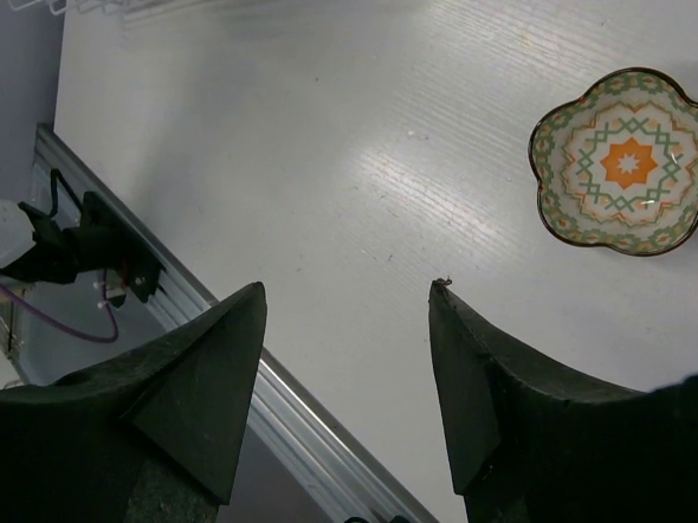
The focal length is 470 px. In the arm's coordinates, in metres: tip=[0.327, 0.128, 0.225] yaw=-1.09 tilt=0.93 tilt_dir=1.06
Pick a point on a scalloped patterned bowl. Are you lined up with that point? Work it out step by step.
Scalloped patterned bowl: at (629, 159)
Going straight down, the gripper lands at: (541, 228)
Error right in the image ≈ 0.051 m
Error up in the image ≈ 0.047 m
Image right, in the arm's axes = (cos(yaw), sin(yaw)) = (cos(-1.09), sin(-1.09)) = (0.462, -0.887)
Image up, in the arm's axes = (-sin(yaw), cos(yaw)) = (0.887, 0.462)
Move = error right · image right + error up · image up = 0.051 · (0.462, -0.887) + 0.047 · (0.887, 0.462) = (0.065, -0.024) m
Target = tip + move = (0.327, 0.128) + (0.065, -0.024) = (0.392, 0.104) m
Distance to move = √(0.065² + (-0.024)²) = 0.069 m
Lined up (within 0.02 m)? 0.069 ≥ 0.02, so no
